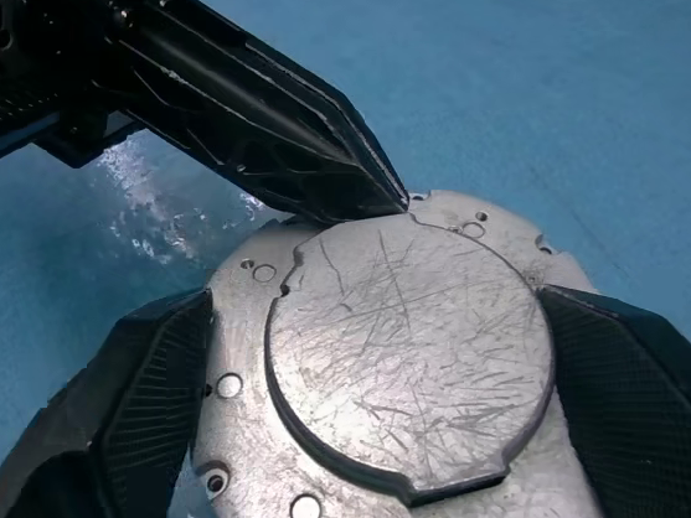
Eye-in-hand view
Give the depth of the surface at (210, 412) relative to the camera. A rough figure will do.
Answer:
around 9 cm
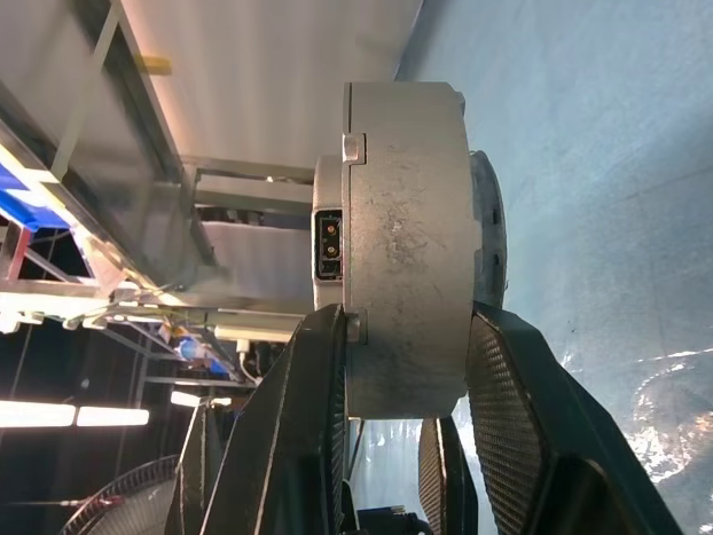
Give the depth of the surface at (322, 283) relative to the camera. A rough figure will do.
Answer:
around 10 cm
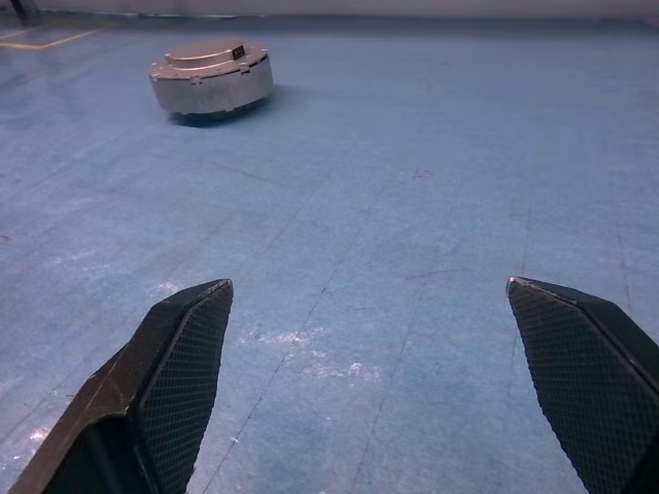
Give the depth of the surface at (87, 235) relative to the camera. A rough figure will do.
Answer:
around 22 cm
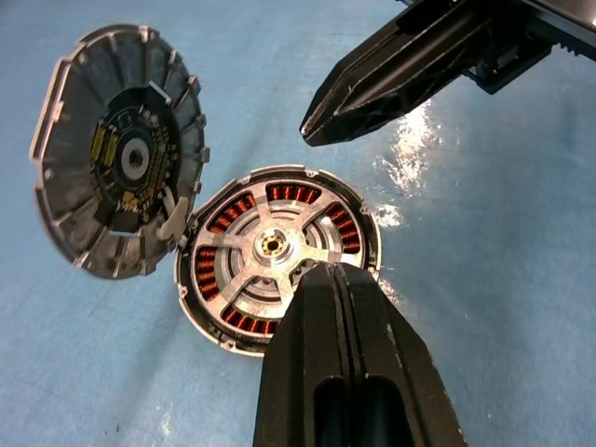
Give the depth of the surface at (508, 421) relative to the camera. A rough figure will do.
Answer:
around 15 cm
